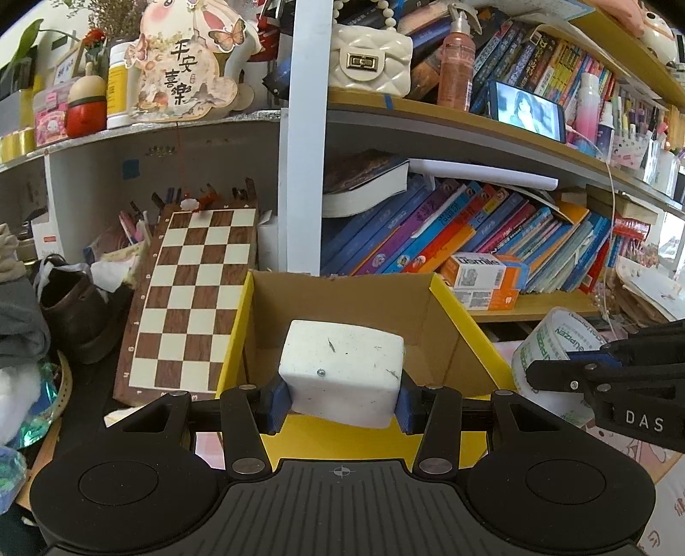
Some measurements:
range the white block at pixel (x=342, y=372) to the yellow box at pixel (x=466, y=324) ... 23.3 cm
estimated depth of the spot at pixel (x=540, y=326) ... 18.4 cm
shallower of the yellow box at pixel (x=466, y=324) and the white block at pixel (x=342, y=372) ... the white block
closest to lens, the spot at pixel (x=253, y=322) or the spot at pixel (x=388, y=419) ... the spot at pixel (x=388, y=419)
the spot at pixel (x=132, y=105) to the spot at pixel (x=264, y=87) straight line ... 18.3 cm
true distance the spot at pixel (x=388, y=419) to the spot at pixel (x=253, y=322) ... 28.1 cm
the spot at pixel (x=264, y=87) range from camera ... 36.3 cm
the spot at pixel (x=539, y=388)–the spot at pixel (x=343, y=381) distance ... 12.8 cm
